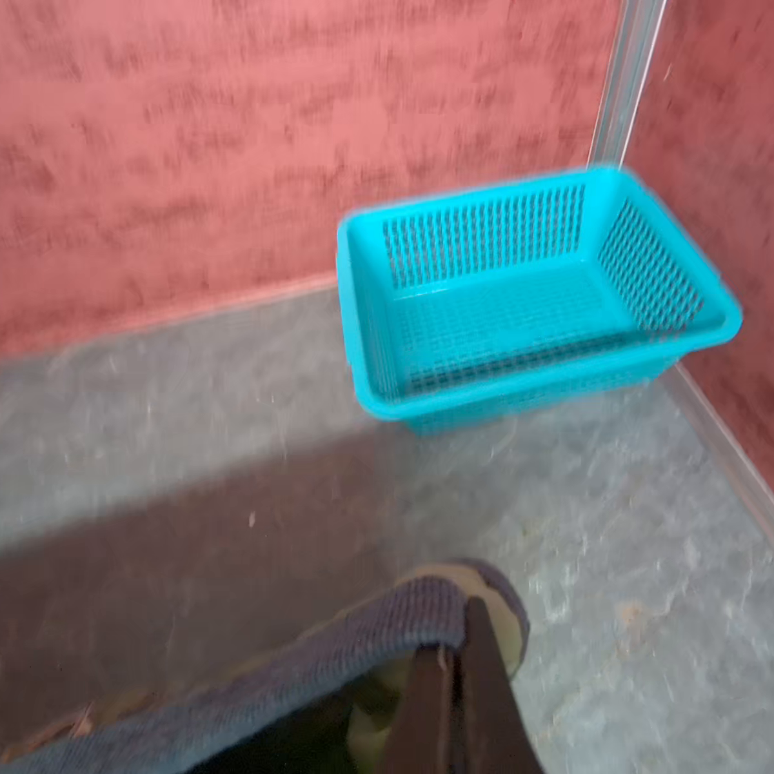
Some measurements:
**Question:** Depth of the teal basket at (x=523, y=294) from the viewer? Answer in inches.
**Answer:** Approximately 21.8 in.

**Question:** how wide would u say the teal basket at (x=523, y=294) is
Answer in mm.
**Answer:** Somewhere near 248 mm.

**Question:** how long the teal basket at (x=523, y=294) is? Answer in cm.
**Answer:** It measures roughly 35.6 cm.

